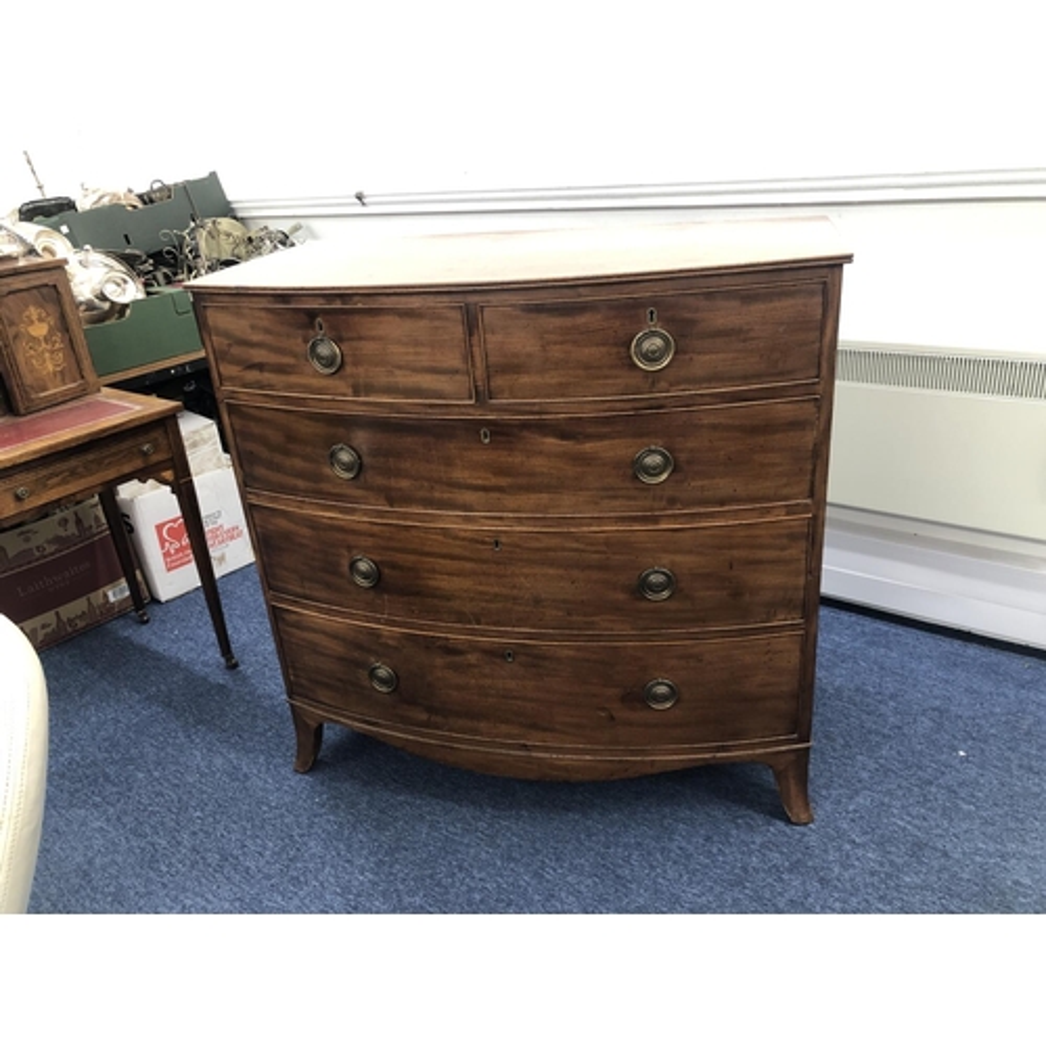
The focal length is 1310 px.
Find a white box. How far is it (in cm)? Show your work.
Location: (172, 530)
Edges: (132, 538), (245, 521)
Apparent span = √((245 - 132)² + (538 - 521)²) = 114 px
Physical span ≈ 29.8 cm
Depth = focal length · physical span / apparent span = 1310 · 29.8 / 114 = 342.4 cm
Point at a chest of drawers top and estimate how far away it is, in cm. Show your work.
Location: (536, 256)
Edges: (197, 281), (837, 237)
Apparent span = √((837 - 197)² + (281 - 237)²) = 642 px
Physical span ≈ 109.2 cm
Depth = focal length · physical span / apparent span = 1310 · 109.2 / 642 = 222.8 cm
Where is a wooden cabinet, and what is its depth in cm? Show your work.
Location: (542, 490)
Edges: (216, 383), (819, 572)
Apparent span = √((819 - 216)² + (572 - 383)²) = 632 px
Physical span ≈ 106.9 cm
Depth = focal length · physical span / apparent span = 1310 · 106.9 / 632 = 221.6 cm
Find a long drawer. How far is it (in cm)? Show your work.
Location: (534, 461)
Edges: (237, 457), (810, 461)
Apparent span = √((810 - 237)² + (461 - 457)²) = 573 px
Physical span ≈ 94.6 cm
Depth = focal length · physical span / apparent span = 1310 · 94.6 / 573 = 216.3 cm
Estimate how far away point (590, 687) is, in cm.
234.2
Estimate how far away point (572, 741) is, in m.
2.40
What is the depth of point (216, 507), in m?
3.47
